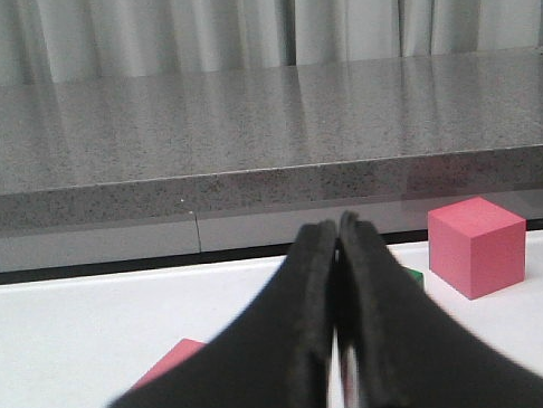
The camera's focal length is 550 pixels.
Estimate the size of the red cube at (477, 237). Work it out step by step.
Physical span ~ 9.4 cm
Edge pixels: (477, 197), (477, 297)
Span in pixels = 297 - 197 = 100 px
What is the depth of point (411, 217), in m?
0.558
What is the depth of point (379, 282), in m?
0.086
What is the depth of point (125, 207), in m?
0.535
